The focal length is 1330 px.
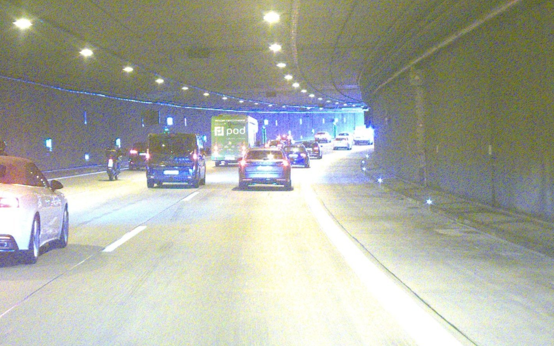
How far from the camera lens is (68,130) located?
65598 millimetres

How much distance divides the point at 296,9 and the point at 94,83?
1420 inches

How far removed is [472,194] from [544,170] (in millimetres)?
9493

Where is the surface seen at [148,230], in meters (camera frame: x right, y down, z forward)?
(-2.32, 1.04, 24.08)

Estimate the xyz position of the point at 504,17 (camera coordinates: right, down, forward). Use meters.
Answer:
(4.49, -3.06, 26.47)

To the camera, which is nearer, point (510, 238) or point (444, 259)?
point (444, 259)

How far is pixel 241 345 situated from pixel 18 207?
5.99 m

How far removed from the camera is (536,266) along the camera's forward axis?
18.1 m

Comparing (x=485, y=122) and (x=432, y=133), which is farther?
(x=432, y=133)

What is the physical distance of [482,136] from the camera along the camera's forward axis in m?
32.1

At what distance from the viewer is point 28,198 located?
52.7 ft

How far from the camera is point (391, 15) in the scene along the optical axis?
124 feet

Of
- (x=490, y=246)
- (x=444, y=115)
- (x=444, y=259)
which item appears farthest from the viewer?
(x=444, y=115)

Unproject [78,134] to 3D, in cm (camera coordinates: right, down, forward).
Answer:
(-1017, -196, 6800)

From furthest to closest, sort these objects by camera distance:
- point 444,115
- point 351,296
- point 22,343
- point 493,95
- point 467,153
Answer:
point 444,115 > point 467,153 > point 493,95 > point 351,296 > point 22,343

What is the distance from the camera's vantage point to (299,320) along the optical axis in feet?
39.1

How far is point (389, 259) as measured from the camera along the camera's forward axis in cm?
1880

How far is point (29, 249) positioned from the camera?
15804mm

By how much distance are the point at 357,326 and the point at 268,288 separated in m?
3.11

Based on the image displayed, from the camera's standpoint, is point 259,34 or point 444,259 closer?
point 444,259

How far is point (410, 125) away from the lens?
54366mm

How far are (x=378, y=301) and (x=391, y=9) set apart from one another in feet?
76.1

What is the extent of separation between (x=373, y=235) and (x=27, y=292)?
10.7 metres
